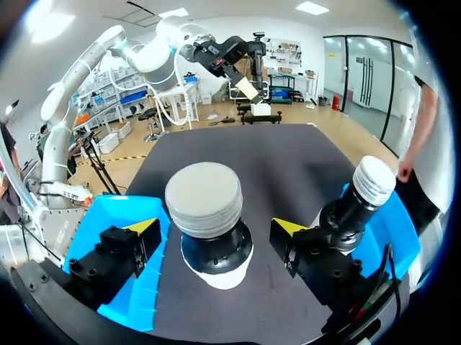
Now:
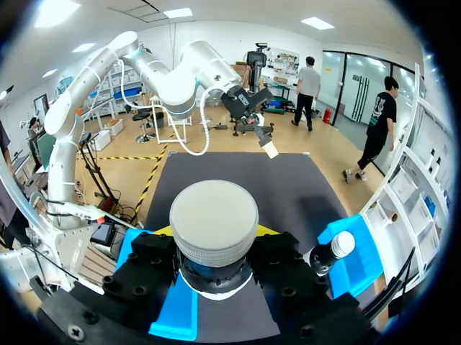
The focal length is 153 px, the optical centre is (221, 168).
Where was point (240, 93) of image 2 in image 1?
[210, 44]
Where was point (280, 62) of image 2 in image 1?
[282, 52]
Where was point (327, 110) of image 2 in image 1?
[335, 97]
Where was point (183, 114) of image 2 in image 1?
[164, 83]
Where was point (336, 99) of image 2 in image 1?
[342, 84]
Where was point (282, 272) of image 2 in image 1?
on the gripper
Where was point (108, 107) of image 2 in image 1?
[115, 112]
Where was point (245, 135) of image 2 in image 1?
[252, 125]
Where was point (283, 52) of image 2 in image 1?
[284, 42]
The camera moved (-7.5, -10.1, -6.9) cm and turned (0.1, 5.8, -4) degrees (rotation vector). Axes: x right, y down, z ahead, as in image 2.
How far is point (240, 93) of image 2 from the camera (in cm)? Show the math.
Match in image 1: (210, 44)
Lens distortion: too large to triangulate
Depth ≈ 32.4 cm
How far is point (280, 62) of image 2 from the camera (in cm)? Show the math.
Match in image 1: (282, 52)
Lens distortion: too large to triangulate
Depth ≈ 320.8 cm
